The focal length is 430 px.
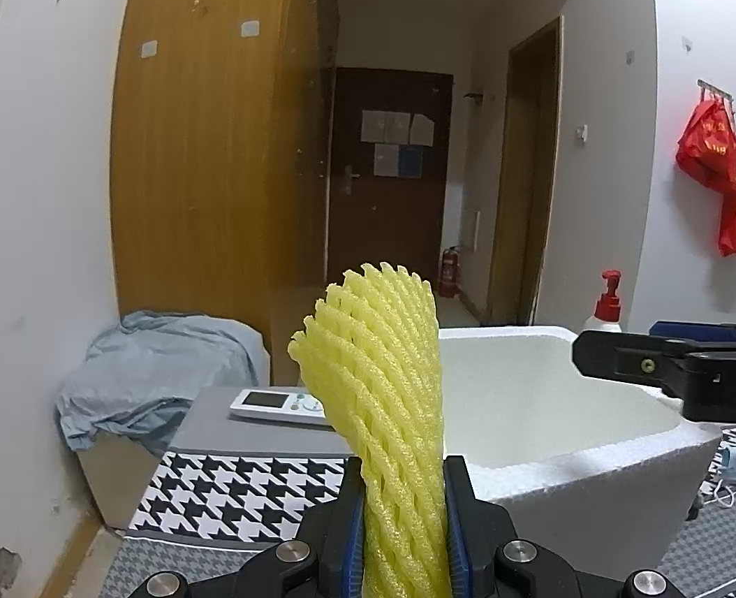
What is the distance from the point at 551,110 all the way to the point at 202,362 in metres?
2.10

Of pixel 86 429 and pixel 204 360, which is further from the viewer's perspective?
pixel 204 360

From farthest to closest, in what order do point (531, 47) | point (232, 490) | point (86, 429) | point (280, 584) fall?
point (531, 47), point (86, 429), point (232, 490), point (280, 584)

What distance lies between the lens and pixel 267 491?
35.5cm

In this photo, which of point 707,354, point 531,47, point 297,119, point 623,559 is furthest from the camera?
point 531,47

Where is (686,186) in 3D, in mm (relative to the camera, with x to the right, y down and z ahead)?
(1120, -455, 1204)

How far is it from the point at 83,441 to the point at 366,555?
3.817 feet

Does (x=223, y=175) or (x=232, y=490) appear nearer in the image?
(x=232, y=490)

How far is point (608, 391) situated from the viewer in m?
0.24

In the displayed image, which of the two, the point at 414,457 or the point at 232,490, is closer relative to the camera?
the point at 414,457

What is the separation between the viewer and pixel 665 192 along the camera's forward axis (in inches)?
47.77

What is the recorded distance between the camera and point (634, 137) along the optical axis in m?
1.29

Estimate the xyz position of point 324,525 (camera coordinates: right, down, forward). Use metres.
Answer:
(-0.011, 0.051, 0.087)

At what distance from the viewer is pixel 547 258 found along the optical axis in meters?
2.06

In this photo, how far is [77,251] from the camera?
1.11 meters

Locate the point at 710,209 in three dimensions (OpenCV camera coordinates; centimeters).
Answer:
(126.7, -39.3, 122.2)

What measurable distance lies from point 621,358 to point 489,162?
312.4 cm

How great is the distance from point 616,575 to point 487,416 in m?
0.16

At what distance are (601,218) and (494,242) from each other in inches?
52.45

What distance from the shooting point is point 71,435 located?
2.960 ft

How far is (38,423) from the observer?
0.88m

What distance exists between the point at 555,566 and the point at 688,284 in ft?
5.61

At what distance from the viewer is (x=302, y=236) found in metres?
2.27
